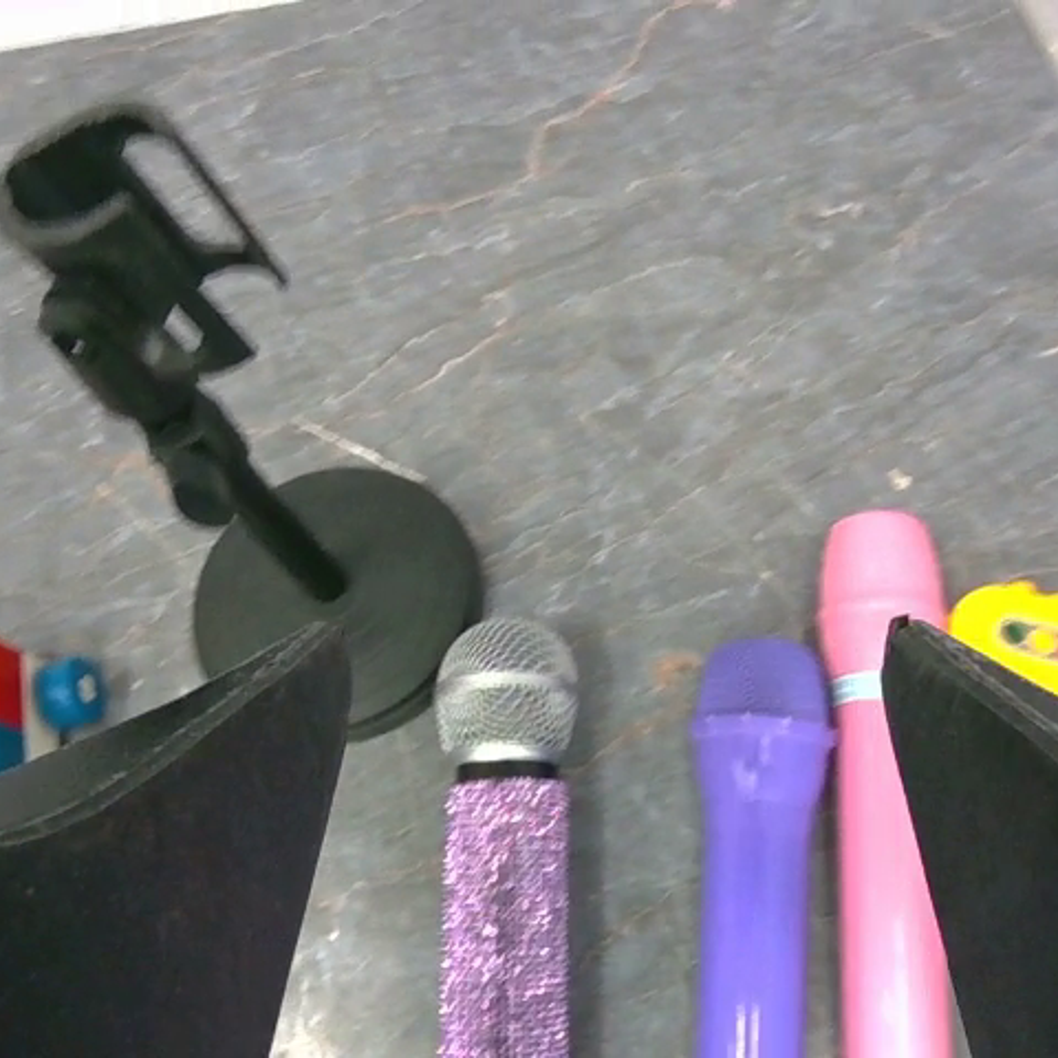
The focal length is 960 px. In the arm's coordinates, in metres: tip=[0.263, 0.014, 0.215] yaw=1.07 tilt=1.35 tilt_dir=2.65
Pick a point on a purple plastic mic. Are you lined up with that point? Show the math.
Purple plastic mic: at (763, 715)
Going straight down, the gripper lands at: (660, 841)
Error right in the image: about 0.035 m
Error up in the image: about 0.032 m
Image right, in the arm's axes = (cos(yaw), sin(yaw)) = (cos(1.07), sin(1.07)) = (0.480, 0.877)
Image up, in the arm's axes = (-sin(yaw), cos(yaw)) = (-0.877, 0.480)
Move = error right * image right + error up * image up = 0.035 * (0.480, 0.877) + 0.032 * (-0.877, 0.480) = (-0.011, 0.046) m
New position = tip + move = (0.263, 0.014) + (-0.011, 0.046) = (0.252, 0.060) m
Length of the move = sqrt((-0.011)^2 + 0.046^2) = 0.047 m
Lined up (within 0.02 m)? 0.047 >= 0.02, so no
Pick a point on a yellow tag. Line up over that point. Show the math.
Yellow tag: at (1048, 638)
Going straight down, the gripper lands at: (660, 841)
Error right in the image: about 0.137 m
Error up in the image: about 0.062 m
Image right, in the arm's axes = (cos(yaw), sin(yaw)) = (cos(1.07), sin(1.07)) = (0.480, 0.877)
Image up, in the arm's axes = (-sin(yaw), cos(yaw)) = (-0.877, 0.480)
Move = error right * image right + error up * image up = 0.137 * (0.480, 0.877) + 0.062 * (-0.877, 0.480) = (0.011, 0.150) m
New position = tip + move = (0.263, 0.014) + (0.011, 0.150) = (0.274, 0.164) m
Length of the move = sqrt(0.011^2 + 0.150^2) = 0.150 m
Lined up already (within 0.02 m)? 0.150 >= 0.02, so no
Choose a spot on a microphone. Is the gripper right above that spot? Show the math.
Microphone: at (510, 671)
Going straight down, the gripper lands at: (660, 841)
Error right in the image: about -0.047 m
Error up in the image: about 0.048 m
Image right, in the arm's axes = (cos(yaw), sin(yaw)) = (cos(1.07), sin(1.07)) = (0.480, 0.877)
Image up, in the arm's axes = (-sin(yaw), cos(yaw)) = (-0.877, 0.480)
Move = error right * image right + error up * image up = -0.047 * (0.480, 0.877) + 0.048 * (-0.877, 0.480) = (-0.065, -0.018) m
New position = tip + move = (0.263, 0.014) + (-0.065, -0.018) = (0.198, -0.004) m
Length of the move = sqrt((-0.065)^2 + (-0.018)^2) = 0.067 m
Lined up (within 0.02 m)? 0.067 >= 0.02, so no
